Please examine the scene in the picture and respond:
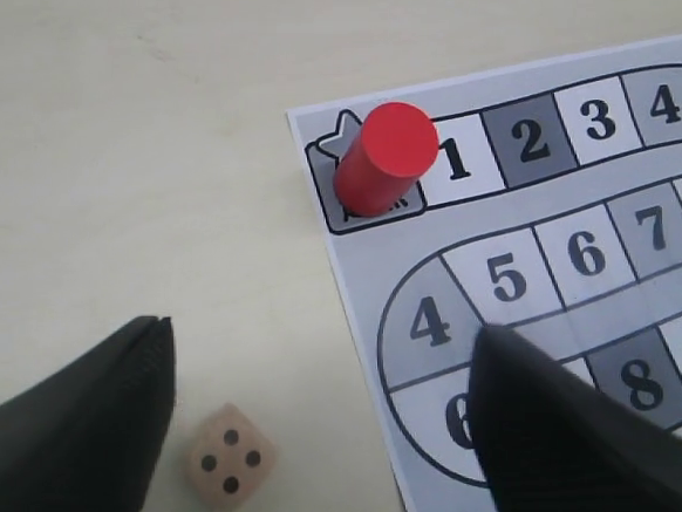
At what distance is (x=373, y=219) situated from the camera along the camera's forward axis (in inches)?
11.19

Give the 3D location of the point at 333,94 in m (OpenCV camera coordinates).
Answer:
(-0.004, -0.084, 0.297)

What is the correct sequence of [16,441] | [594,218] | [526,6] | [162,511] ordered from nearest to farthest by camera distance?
[16,441], [162,511], [594,218], [526,6]

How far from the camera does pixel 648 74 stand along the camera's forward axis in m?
0.341

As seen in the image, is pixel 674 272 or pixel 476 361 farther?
pixel 674 272

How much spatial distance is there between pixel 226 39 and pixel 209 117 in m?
0.046

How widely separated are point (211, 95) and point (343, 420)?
16.7 cm

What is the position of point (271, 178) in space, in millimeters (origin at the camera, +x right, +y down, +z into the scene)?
(-34, -38, 278)

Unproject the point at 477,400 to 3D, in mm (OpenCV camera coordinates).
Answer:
(27, 28, 116)

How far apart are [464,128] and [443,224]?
5.7 cm

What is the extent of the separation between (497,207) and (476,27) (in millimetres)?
108

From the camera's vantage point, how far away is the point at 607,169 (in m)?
0.321

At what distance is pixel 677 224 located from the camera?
320 millimetres

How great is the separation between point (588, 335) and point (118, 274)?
0.226m

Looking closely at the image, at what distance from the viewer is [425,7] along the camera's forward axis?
0.323m

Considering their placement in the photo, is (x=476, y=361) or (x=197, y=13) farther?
(x=197, y=13)

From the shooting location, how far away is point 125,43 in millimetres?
281

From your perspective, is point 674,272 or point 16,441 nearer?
point 16,441

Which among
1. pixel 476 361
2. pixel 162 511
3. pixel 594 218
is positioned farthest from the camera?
pixel 594 218

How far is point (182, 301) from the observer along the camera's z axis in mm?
255

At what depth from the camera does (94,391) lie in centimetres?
8.4

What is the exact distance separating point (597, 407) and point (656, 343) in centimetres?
24.7

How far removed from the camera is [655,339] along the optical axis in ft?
0.982
